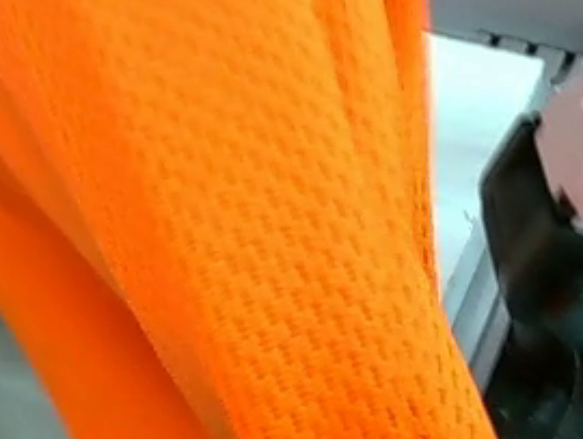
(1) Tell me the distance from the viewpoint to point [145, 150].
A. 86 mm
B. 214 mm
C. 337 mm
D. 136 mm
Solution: A
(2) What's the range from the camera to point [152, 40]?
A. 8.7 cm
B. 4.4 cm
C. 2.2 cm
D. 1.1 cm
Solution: A
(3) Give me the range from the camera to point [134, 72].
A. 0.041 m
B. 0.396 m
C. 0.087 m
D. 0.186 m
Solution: C
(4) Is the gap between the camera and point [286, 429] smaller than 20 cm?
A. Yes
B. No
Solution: A
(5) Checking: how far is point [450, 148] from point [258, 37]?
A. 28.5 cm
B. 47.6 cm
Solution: B
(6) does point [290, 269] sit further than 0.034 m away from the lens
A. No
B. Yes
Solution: B
